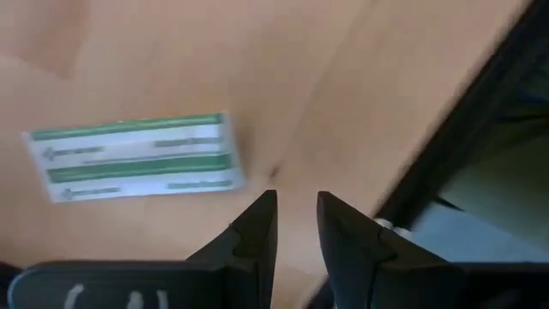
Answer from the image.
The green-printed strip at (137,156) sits 12 centimeters from the camera.
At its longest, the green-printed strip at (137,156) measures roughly 9 centimeters.
